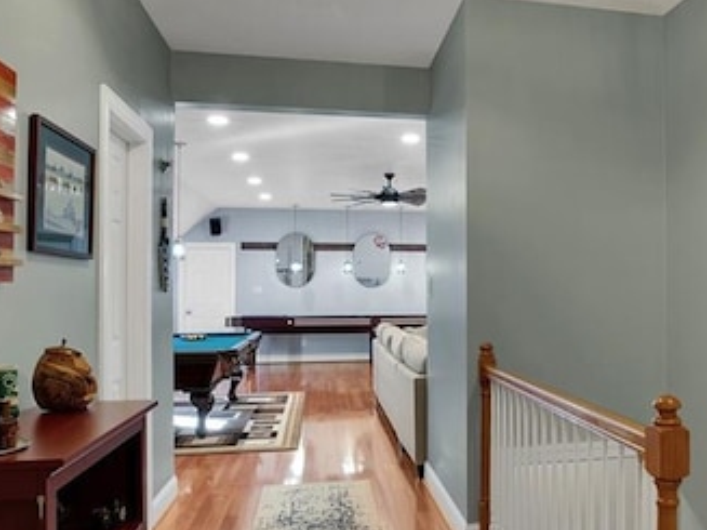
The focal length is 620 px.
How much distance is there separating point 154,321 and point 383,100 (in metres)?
1.93

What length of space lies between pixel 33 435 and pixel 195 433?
4.13 m

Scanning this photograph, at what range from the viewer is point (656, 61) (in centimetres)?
318

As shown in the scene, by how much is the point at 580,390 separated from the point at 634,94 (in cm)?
162

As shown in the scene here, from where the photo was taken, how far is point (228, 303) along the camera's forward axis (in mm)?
11005

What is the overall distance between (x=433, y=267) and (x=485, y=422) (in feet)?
4.09

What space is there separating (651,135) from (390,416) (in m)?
3.25

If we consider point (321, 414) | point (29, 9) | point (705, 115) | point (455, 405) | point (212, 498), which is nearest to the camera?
point (29, 9)

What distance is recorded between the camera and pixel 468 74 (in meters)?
3.13

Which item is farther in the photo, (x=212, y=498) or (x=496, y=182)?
(x=212, y=498)

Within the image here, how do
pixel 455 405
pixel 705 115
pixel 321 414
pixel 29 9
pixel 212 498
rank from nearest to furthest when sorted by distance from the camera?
pixel 29 9, pixel 705 115, pixel 455 405, pixel 212 498, pixel 321 414

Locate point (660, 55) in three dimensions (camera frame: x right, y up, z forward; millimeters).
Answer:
(1676, 1145, 3179)

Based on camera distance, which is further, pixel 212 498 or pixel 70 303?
pixel 212 498

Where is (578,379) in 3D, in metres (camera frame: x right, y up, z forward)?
(1.19, -0.61, 3.07)

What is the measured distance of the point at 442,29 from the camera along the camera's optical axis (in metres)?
3.52

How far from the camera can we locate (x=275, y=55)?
4.09m

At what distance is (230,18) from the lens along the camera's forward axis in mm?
3602

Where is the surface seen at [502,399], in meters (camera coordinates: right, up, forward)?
(0.70, -0.62, 2.74)

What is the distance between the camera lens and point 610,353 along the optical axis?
3.08 m

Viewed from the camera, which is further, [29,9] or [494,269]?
[494,269]

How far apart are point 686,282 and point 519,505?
1.46 m

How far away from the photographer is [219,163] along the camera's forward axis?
7.60 m

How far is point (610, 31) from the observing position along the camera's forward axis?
318 centimetres
